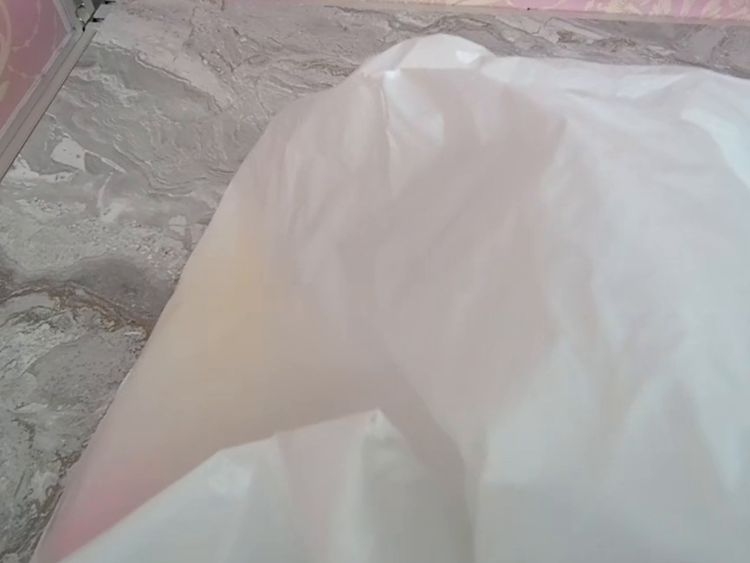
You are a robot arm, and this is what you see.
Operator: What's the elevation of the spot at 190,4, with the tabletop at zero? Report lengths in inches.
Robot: 0.0 inches
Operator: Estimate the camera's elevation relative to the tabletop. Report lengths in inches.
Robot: 11.9 inches
